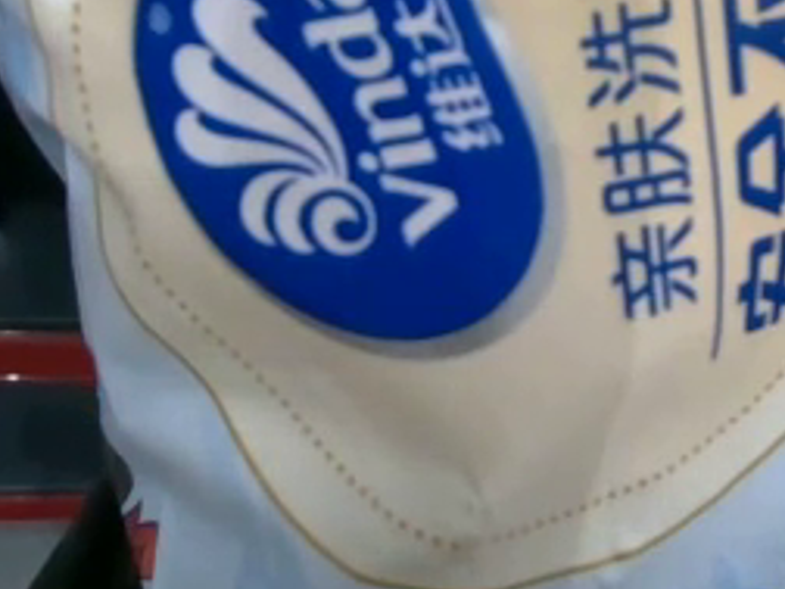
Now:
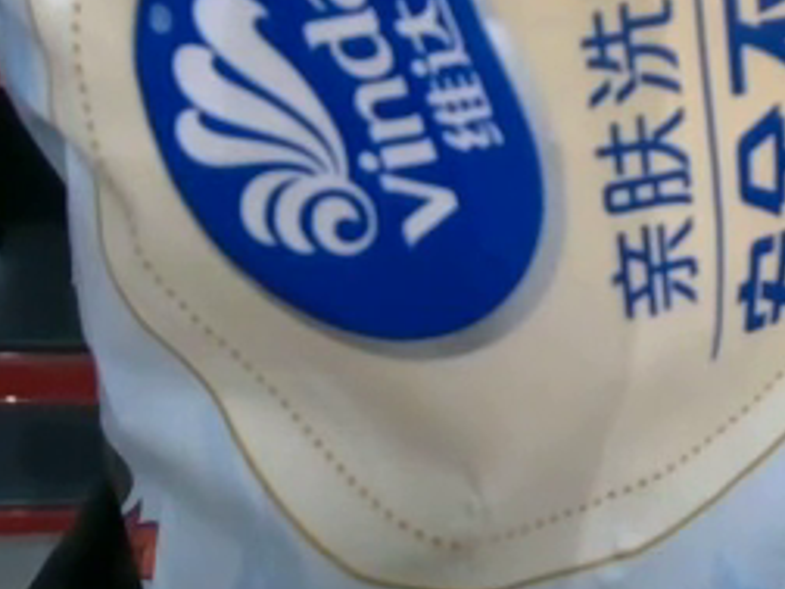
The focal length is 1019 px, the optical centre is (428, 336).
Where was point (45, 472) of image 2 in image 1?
[48, 457]
